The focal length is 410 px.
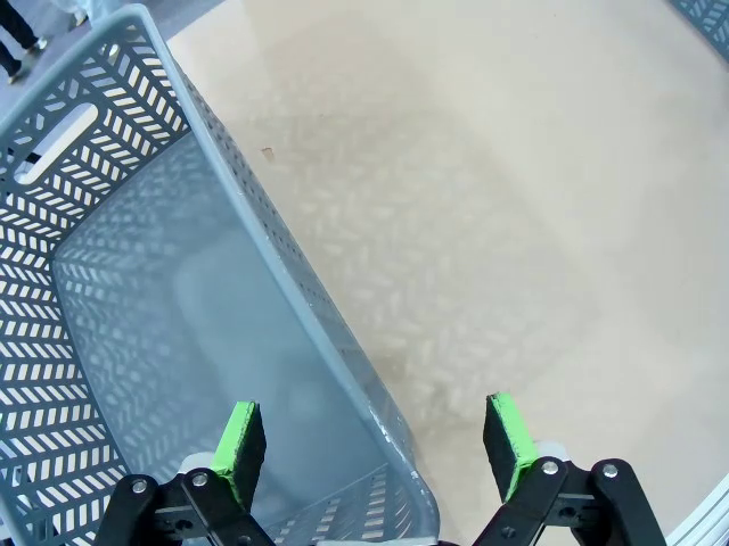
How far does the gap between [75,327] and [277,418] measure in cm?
19.1

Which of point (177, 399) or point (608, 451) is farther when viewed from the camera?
point (177, 399)

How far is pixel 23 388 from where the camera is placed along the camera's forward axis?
20.2 cm

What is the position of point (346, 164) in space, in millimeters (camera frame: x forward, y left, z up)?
(272, 10, 74)

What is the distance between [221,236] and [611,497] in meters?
0.263

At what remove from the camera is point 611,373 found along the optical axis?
0.735ft

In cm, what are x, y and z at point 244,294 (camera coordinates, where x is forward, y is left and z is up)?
(26.2, 7.7, -1.3)

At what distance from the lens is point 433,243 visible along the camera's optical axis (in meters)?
0.254

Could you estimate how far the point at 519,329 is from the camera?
238mm

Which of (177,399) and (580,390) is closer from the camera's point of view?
(580,390)

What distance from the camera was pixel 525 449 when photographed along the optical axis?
0.099 metres

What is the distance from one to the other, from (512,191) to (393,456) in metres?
0.196

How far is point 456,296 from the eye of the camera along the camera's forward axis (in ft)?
0.811

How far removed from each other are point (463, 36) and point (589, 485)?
30.9 centimetres

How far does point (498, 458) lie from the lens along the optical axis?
0.112 m

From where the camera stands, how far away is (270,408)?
0.247 metres

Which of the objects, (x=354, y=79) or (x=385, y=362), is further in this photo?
(x=354, y=79)

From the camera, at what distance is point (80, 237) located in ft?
0.957

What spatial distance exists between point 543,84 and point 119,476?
1.405 ft

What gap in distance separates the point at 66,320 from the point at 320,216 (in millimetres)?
234

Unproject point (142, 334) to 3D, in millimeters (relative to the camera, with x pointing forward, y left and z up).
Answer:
(268, 159, -44)
